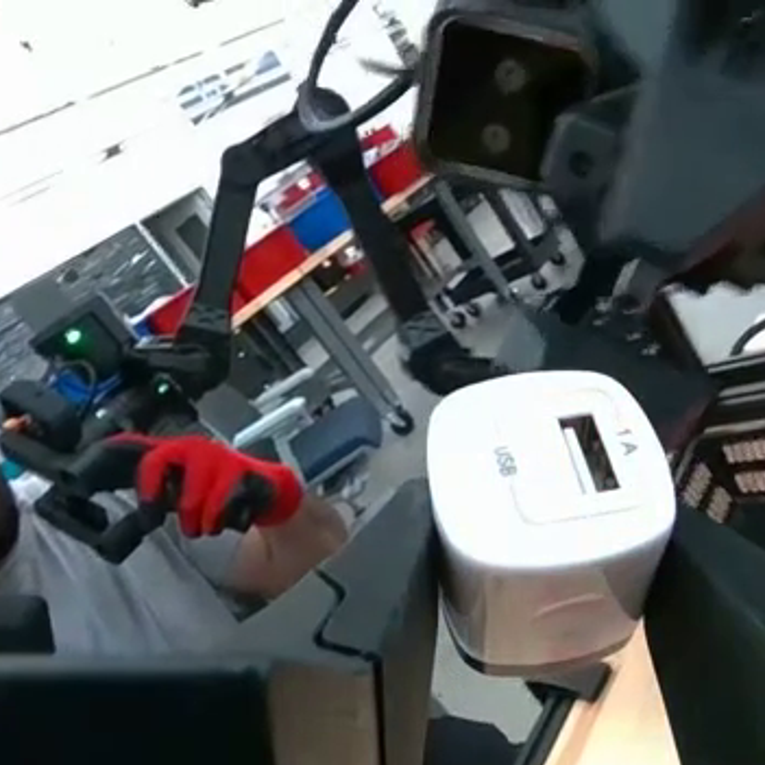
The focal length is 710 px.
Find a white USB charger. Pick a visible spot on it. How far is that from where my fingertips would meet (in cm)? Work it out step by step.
Where the fingertips would meet: pixel (540, 516), depth: about 10.9 cm
White USB charger: pixel (550, 508), depth: about 8.3 cm
Ahead = object depth - fingertip depth = 8.3 - 10.9 = -2.6 cm
Right of the fingertips: about -0.1 cm
Down from the fingertips: about -0.5 cm
Straight-line distance = sqrt(ahead^2 + right^2 + down^2) = sqrt((-2.6)^2 + (-0.1)^2 + (-0.5)^2) = 2.6 cm
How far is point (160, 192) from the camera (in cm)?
399.7
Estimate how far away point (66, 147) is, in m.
3.81
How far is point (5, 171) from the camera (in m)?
3.69
